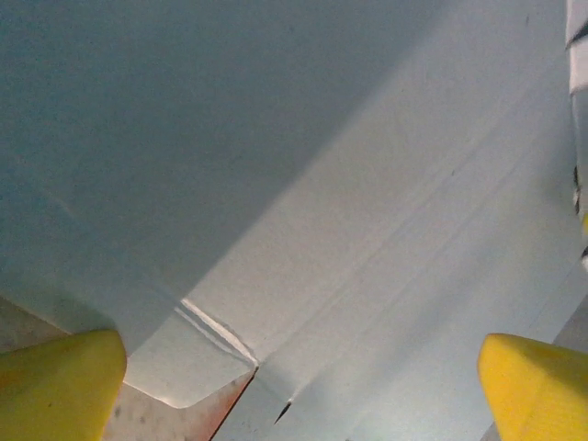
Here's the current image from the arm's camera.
- farther one between the surface at [33, 340] and the surface at [556, 182]: The surface at [556, 182]
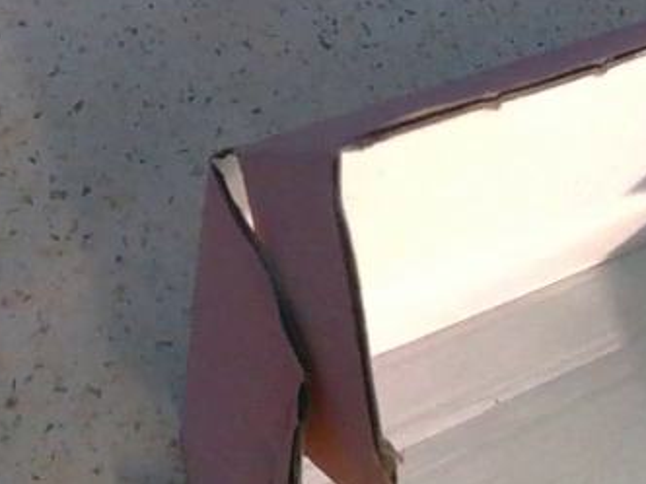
- farther one between the surface at [353, 465] and the surface at [14, 389]: The surface at [14, 389]
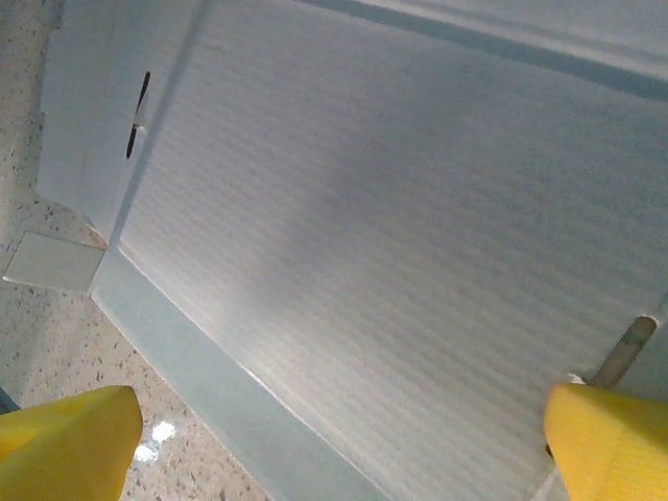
- farther one between the surface at [376, 171] and the surface at [238, 176]: The surface at [238, 176]
